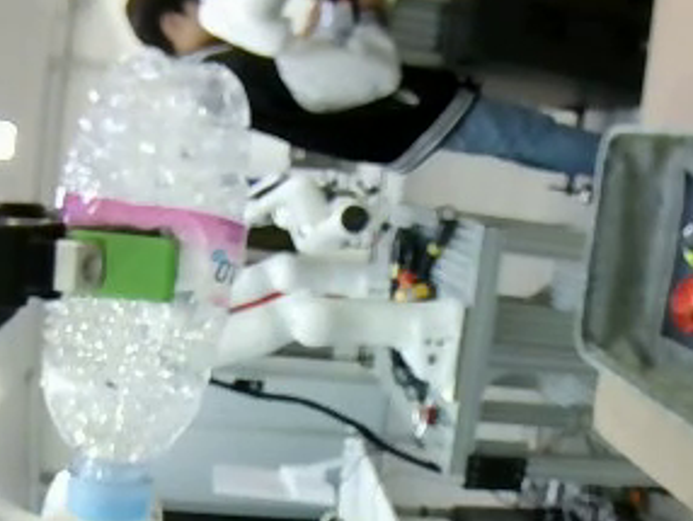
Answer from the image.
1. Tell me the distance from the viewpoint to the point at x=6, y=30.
Roughly 4.64 meters.
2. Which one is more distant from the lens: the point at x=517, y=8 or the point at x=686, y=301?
I'd go with the point at x=517, y=8.
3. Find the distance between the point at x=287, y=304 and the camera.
2.10 meters from the camera.
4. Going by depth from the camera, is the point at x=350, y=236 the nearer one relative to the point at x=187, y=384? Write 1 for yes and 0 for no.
0
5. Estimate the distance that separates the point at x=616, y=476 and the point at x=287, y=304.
Around 0.94 meters.
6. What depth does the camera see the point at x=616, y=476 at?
The camera is 2.15 meters from the point at x=616, y=476.
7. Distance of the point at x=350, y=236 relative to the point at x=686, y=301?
~1.41 meters
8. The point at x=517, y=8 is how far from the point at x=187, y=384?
Roughly 2.14 meters.
